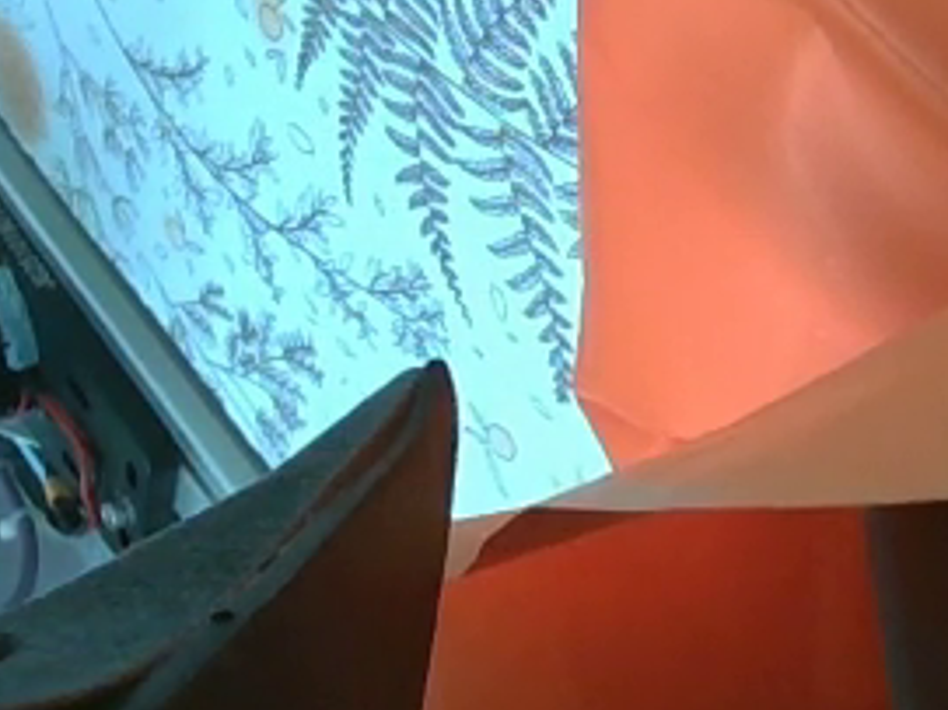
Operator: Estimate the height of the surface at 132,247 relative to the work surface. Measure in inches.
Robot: about 0.0 inches
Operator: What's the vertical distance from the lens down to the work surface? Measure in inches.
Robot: about 6.1 inches
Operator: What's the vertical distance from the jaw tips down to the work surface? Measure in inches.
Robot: about 2.5 inches
